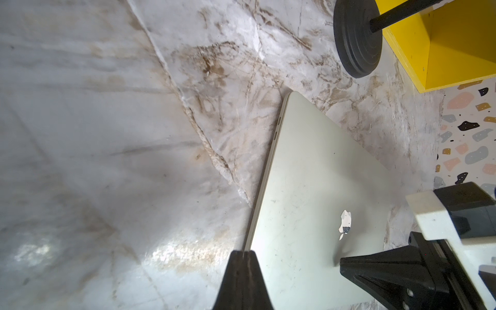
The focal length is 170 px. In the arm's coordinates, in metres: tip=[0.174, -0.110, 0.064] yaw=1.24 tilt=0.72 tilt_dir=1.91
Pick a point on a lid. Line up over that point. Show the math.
Lid: at (309, 187)
Where the gripper would land: (206, 224)
Gap right in the image ≈ 0.118 m
Gap up in the image ≈ 0.017 m
Image right, in the arm's axes = (cos(yaw), sin(yaw)) = (cos(1.24), sin(1.24)) = (0.325, 0.946)
Image up, in the arm's axes = (-sin(yaw), cos(yaw)) = (-0.946, 0.325)
Move = gap right × image right + gap up × image up = 0.118 × (0.325, 0.946) + 0.017 × (-0.946, 0.325) = (0.022, 0.117) m
New position = tip + move = (0.174, -0.110) + (0.022, 0.117) = (0.196, 0.007) m
Length of the move = √(0.022² + 0.117²) = 0.119 m
Already lined up (within 0.02 m)? 0.119 ≥ 0.02, so no
